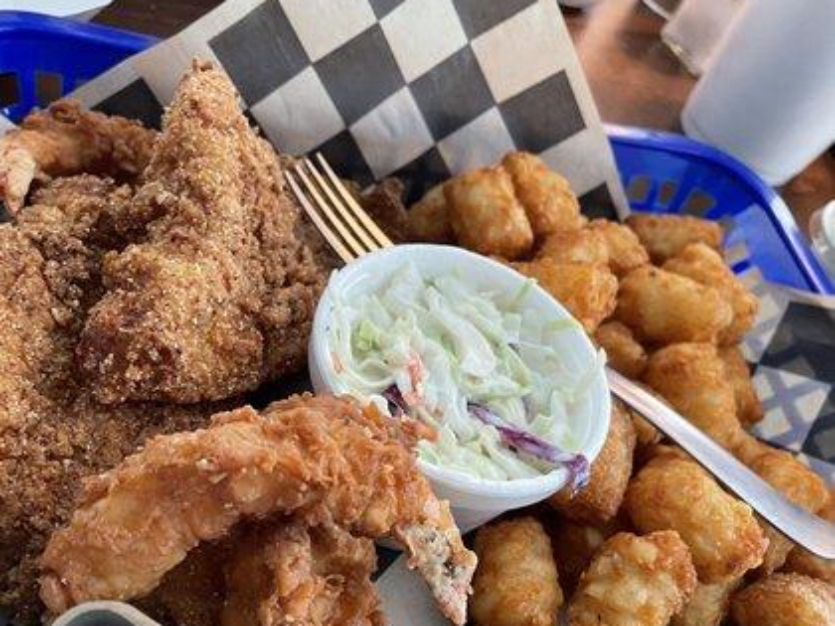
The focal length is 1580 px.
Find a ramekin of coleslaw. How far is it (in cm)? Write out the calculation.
Position in the image: (468, 372)
Edge pixels: (336, 273), (587, 468)
Apparent size = sqrt((587 - 336)**2 + (468 - 273)**2) = 318 px
True size ~ 7.2 cm
Distance from the camera = focal length * true size / apparent size = 1580 * 7.2 / 318 = 35.8 cm
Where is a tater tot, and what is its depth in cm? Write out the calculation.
Position in the image: (696, 517)
Edge pixels: (639, 471), (756, 565)
Apparent size = sqrt((756 - 639)**2 + (565 - 471)**2) = 150 px
True size ~ 3.4 cm
Distance from the camera = focal length * true size / apparent size = 1580 * 3.4 / 150 = 35.8 cm
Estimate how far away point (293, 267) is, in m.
0.361
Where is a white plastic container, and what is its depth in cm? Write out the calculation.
Position in the image: (500, 281)
Edge pixels: (364, 257), (563, 483)
Apparent size = sqrt((563 - 364)**2 + (483 - 257)**2) = 301 px
True size ~ 6.9 cm
Distance from the camera = focal length * true size / apparent size = 1580 * 6.9 / 301 = 36.2 cm
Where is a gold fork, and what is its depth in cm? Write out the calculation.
Position in the image: (334, 209)
Edge pixels: (295, 163), (370, 251)
Apparent size = sqrt((370 - 295)**2 + (251 - 163)**2) = 116 px
True size ~ 2.8 cm
Distance from the camera = focal length * true size / apparent size = 1580 * 2.8 / 116 = 38.1 cm
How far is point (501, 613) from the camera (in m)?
0.346
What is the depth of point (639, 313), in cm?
40.6
